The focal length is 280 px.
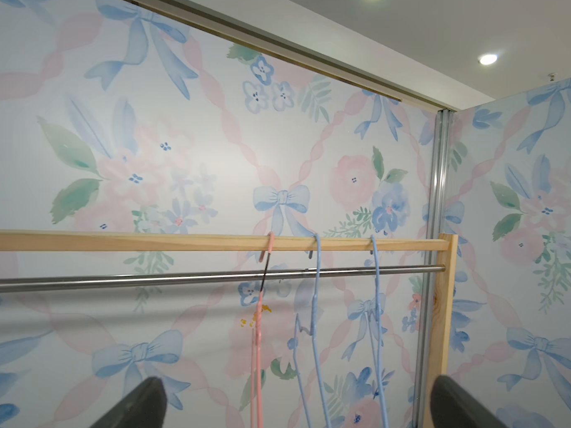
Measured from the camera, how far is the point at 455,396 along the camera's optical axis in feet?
0.251

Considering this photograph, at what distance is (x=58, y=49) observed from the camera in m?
0.456

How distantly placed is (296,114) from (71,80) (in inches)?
16.04

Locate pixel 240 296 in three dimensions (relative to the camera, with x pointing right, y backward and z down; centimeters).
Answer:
(-9.6, -60.0, 16.8)

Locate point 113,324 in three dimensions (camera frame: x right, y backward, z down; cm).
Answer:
(-29.6, -49.0, 18.0)

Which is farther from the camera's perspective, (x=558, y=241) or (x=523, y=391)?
(x=523, y=391)

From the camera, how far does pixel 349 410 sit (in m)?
0.752

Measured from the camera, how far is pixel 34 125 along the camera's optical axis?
443mm

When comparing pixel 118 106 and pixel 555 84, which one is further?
pixel 555 84

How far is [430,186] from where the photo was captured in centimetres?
86.7

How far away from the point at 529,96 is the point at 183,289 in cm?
90.3

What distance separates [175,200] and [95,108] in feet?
0.597

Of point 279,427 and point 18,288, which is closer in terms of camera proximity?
point 18,288

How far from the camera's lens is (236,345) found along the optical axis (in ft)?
1.952

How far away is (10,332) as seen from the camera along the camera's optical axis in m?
0.429

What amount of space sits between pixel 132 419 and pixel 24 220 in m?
0.503

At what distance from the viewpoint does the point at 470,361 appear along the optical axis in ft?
2.490

